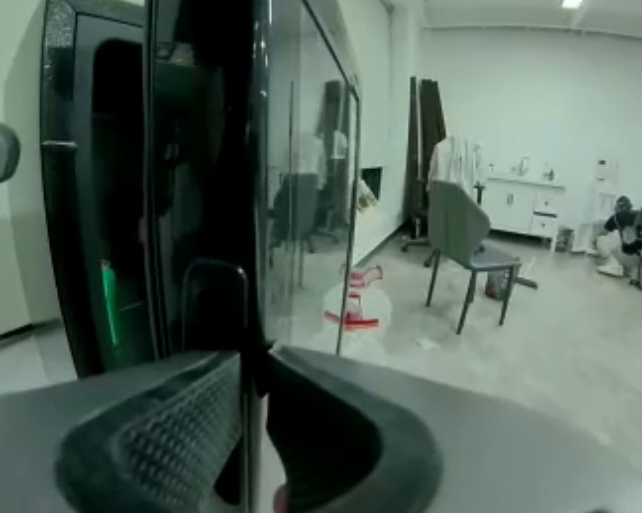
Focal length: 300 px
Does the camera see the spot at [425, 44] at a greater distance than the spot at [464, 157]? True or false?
true
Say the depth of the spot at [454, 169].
approx. 2.85 m
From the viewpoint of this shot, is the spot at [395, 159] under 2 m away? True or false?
false
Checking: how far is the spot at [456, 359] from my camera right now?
approx. 1.59 m
